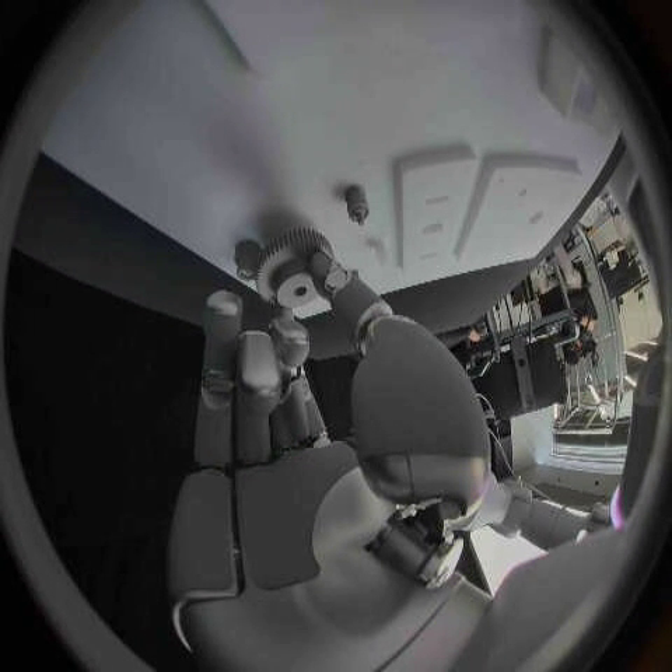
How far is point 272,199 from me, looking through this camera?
10.4 centimetres

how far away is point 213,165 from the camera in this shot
7.4 centimetres

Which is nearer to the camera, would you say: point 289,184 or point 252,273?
point 289,184

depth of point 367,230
14.3 centimetres

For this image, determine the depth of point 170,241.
11.1 centimetres

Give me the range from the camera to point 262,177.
8.9 centimetres

